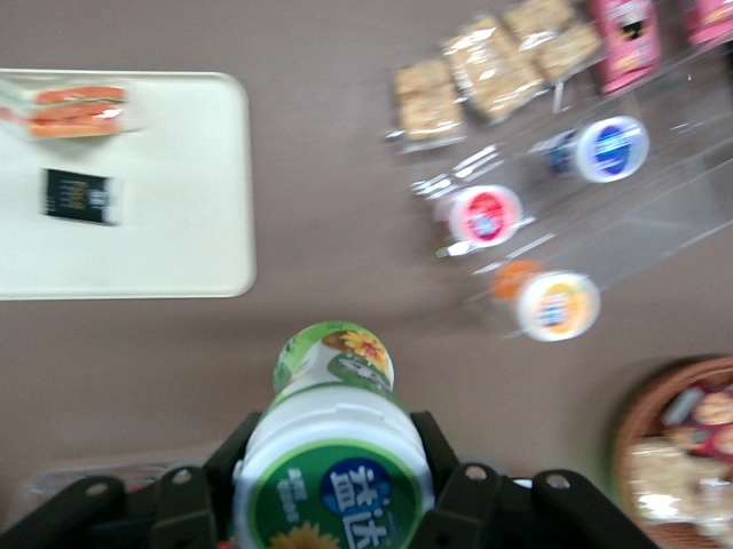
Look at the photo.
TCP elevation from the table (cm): 41
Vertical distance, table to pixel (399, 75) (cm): 2
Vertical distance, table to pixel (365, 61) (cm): 0
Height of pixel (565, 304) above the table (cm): 23
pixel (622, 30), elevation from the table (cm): 7
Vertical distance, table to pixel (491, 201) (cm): 17
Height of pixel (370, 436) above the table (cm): 45
